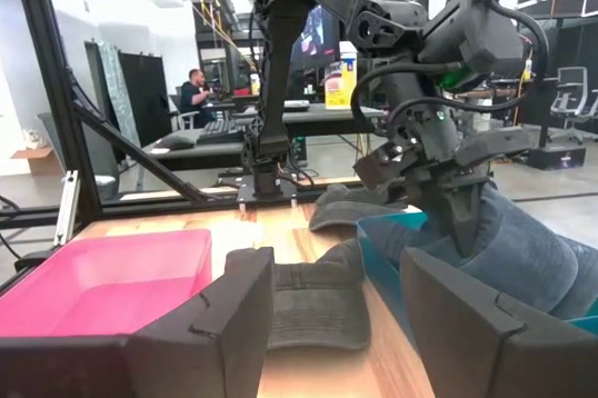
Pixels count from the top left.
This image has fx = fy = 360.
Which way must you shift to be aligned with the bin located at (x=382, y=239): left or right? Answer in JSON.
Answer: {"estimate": "right"}
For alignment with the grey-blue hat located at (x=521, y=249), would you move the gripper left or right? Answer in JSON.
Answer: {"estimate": "right"}
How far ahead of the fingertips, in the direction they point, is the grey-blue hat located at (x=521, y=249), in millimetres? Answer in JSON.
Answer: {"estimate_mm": 202}
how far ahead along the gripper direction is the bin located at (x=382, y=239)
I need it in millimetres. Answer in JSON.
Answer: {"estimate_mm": 259}
